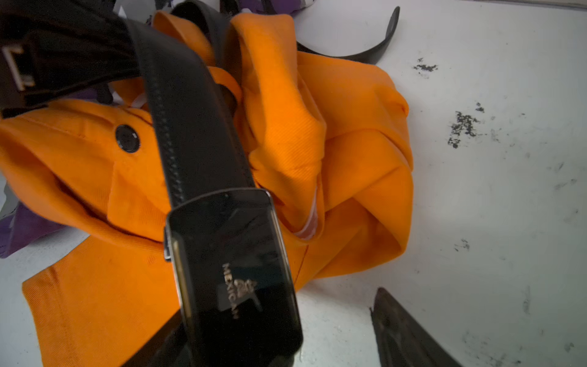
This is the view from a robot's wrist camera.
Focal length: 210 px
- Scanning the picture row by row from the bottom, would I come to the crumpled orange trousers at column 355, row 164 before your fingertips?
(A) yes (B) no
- B
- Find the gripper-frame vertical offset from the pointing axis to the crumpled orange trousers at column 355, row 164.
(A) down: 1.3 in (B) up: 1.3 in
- B
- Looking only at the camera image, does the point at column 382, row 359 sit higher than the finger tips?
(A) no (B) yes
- A
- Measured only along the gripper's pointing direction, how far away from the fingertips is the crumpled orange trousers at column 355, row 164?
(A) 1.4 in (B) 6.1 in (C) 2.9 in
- C
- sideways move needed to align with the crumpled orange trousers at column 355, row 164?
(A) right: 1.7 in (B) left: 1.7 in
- A
